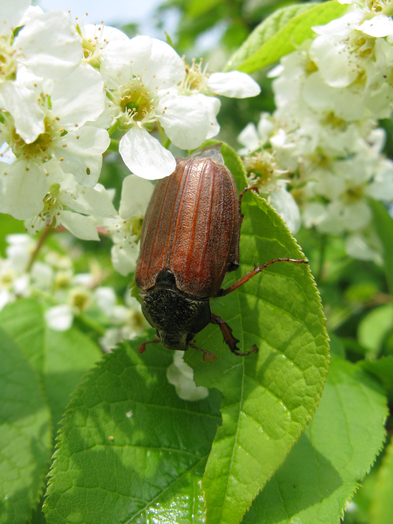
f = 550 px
How long is the white flower @ 150,103 physically? Answer: Looks like 1.7 cm.
How far is the white flower @ 150,103 from where the picture was taken? Answer: Depth: 6.7 cm.
